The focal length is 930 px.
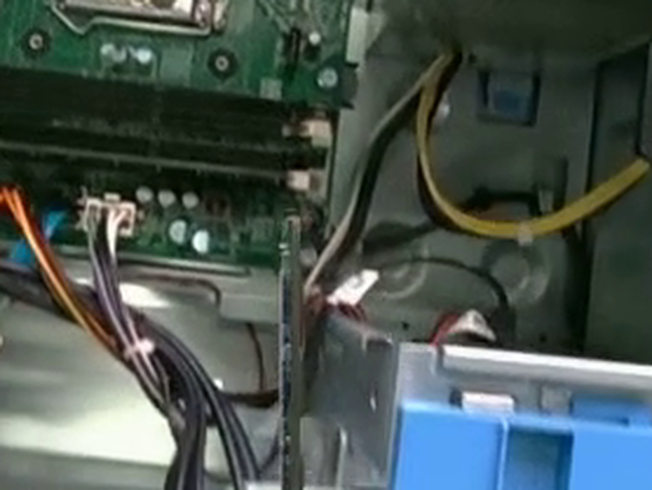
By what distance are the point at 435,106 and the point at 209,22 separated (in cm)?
9.6

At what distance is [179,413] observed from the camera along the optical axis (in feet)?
1.006

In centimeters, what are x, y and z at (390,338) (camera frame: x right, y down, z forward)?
(1.6, 2.4, 24.1)

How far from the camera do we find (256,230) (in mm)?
374

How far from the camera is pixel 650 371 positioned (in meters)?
0.236

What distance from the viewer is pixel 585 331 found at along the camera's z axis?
0.385 meters

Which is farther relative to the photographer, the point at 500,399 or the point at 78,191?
the point at 78,191

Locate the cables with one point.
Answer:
(99, 284)

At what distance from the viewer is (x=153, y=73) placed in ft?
1.208

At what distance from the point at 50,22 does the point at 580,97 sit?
22.3 cm

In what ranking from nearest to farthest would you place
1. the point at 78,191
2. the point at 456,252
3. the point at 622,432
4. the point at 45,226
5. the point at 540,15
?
the point at 622,432 < the point at 540,15 < the point at 45,226 < the point at 78,191 < the point at 456,252

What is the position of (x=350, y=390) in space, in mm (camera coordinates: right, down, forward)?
(7, 42, 273)

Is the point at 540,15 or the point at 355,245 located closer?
the point at 540,15

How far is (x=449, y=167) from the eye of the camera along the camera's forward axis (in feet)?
1.297

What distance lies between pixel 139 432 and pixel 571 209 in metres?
0.195

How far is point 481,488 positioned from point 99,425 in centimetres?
20.5

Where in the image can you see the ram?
[289, 378]

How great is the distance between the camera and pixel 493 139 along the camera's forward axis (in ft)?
1.307

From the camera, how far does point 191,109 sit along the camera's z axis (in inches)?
14.40
